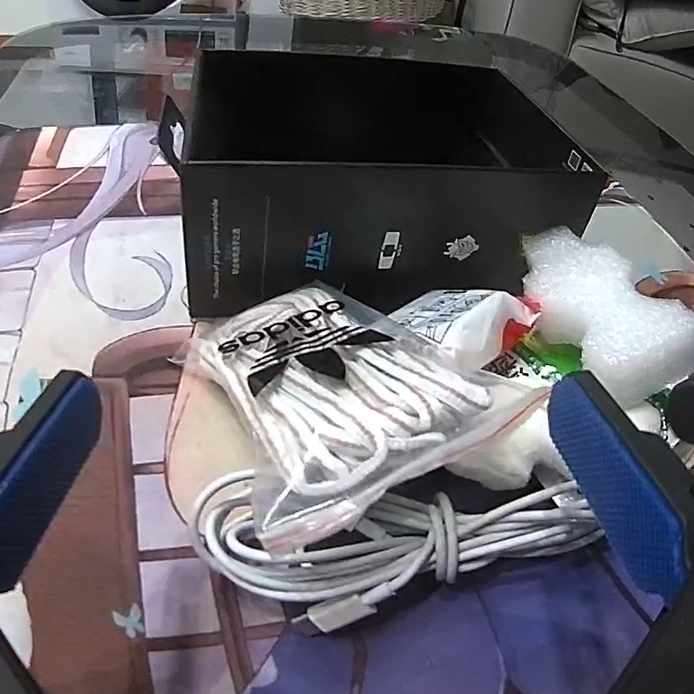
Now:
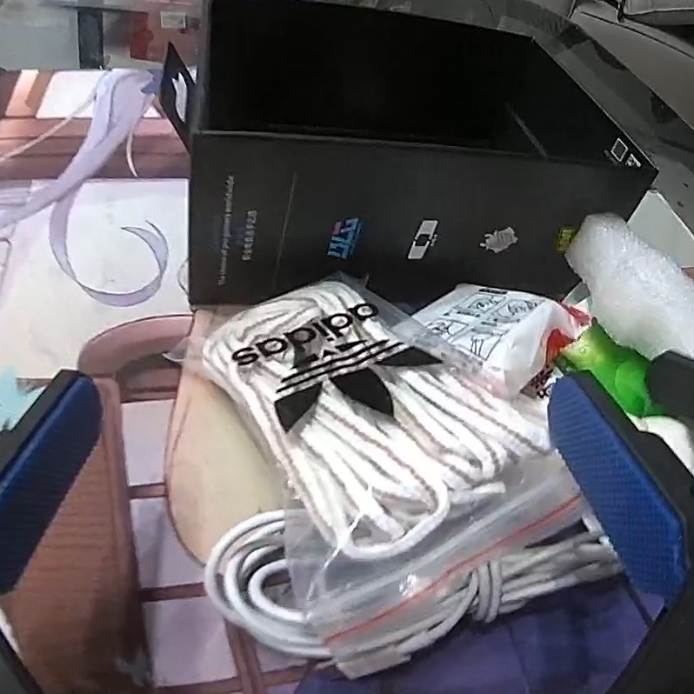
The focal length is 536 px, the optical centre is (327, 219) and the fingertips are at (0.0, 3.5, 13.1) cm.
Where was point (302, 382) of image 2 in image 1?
[271, 360]
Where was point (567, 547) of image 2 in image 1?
[522, 505]
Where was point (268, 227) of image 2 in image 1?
[252, 243]
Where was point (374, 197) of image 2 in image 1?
[343, 214]
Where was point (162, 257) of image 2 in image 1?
[167, 280]
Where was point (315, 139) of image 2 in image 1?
[282, 163]
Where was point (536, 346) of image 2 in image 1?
[486, 330]
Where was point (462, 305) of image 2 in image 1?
[426, 304]
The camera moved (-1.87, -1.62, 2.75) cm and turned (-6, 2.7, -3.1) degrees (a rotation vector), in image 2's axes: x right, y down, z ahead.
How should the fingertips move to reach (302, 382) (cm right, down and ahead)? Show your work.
In image 1: (271, 360)
Lens distortion: small
Without the rotation = (271, 360) rotated by (6, -2.7, 3.1) degrees = (241, 298)
Shift in y = 298 - 382 = -84 px
Pixels from centre = 298 - 219 = 79 px
Depth = (focal length * move down - pixels from centre * move ahead) / shift = (536 * (-1.62) - 79 * 2.75) / (-84) = (-868.32 - 217.25) / (-84) = -1085.57 / (-84) = 12.9 cm
Right of the camera ≈ -0.6 cm
Down from the camera ≈ 4.1 cm
Offset = (right, down, depth) - fingertips = (-0.6, 4.1, 12.9) - (0.0, 3.5, 13.1) = (-0.6, 0.6, -0.2) cm
Between the fingers? yes
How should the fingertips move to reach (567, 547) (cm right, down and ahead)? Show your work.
In image 1: (522, 505)
Lens distortion: too large to triangulate
Depth by eye ≈ 11.4 cm
Right of the camera ≈ 6.5 cm
Down from the camera ≈ 8.9 cm
Offset = (right, down, depth) - fingertips = (6.5, 8.9, 11.4) - (0.0, 3.5, 13.1) = (6.5, 5.4, -1.7) cm
Between the fingers? no
